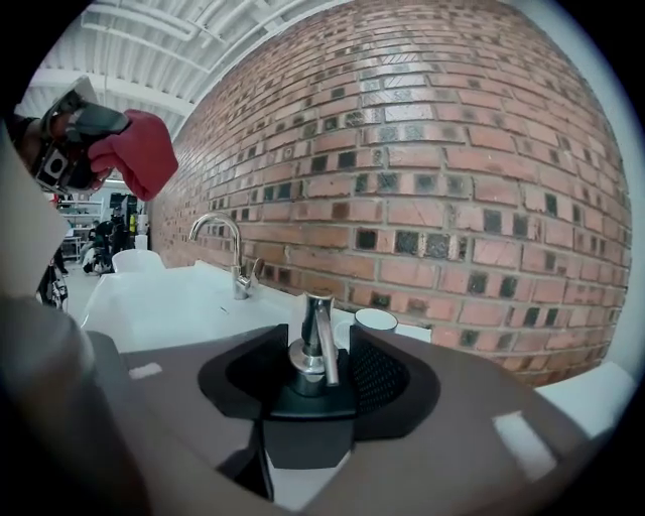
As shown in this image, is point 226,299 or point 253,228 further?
point 253,228

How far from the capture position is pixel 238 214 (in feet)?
1.780

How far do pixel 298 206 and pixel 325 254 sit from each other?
6.00 inches

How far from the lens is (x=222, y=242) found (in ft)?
2.001

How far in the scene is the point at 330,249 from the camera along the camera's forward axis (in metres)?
0.369

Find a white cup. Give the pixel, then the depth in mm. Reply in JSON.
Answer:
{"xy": [375, 320], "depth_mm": 243}

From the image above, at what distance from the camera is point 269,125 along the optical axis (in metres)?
0.454

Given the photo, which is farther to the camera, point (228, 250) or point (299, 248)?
point (228, 250)

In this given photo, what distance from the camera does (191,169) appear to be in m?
0.854

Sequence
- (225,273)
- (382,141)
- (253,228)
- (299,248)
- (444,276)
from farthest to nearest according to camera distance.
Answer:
(225,273) > (253,228) > (299,248) > (382,141) > (444,276)

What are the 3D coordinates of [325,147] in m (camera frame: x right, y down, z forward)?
(0.014, -0.280, 0.357)

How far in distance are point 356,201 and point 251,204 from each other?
1.219 feet

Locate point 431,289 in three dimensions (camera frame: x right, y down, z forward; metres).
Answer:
(0.227, 0.074, 0.265)

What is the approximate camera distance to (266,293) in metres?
0.458

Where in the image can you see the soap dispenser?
(305, 347)

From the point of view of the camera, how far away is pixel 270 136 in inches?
17.81

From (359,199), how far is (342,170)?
0.086 metres

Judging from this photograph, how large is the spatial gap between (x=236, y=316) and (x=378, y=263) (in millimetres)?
387

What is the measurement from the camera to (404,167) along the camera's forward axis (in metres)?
0.274
